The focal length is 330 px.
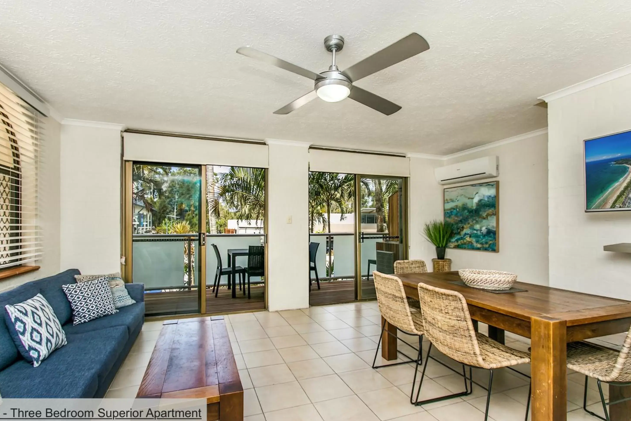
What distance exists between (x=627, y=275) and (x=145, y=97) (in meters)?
4.41

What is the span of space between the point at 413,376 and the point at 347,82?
2336mm

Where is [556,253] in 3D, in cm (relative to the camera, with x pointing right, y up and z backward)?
(223, -40, -308)

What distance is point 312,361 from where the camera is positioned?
303 centimetres

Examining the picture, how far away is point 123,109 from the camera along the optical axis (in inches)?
136

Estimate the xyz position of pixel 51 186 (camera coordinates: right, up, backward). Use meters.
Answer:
(-2.83, 0.26, -3.52)

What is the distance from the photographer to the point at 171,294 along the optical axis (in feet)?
15.1

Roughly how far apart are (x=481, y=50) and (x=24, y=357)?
3595 mm

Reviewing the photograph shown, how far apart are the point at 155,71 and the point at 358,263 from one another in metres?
3.94

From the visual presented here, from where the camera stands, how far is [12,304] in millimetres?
2194

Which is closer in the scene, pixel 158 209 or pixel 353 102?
pixel 353 102

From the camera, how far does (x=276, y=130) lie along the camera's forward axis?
4307mm

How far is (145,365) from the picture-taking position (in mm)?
2893

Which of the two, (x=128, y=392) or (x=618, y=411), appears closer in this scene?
(x=618, y=411)

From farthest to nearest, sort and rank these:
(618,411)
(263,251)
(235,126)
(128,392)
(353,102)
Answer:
(263,251)
(235,126)
(353,102)
(128,392)
(618,411)

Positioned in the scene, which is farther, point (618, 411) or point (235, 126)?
point (235, 126)

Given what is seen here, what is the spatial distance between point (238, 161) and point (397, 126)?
218 cm

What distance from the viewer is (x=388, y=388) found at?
99.9 inches

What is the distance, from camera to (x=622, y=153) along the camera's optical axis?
2538mm

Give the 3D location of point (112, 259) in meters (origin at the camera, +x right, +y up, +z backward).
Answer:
(-2.44, -0.58, -3.96)

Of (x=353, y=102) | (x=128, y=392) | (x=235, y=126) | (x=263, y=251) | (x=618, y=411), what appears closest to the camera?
(x=618, y=411)

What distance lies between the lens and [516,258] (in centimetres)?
451

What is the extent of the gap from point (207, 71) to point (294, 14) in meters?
1.03
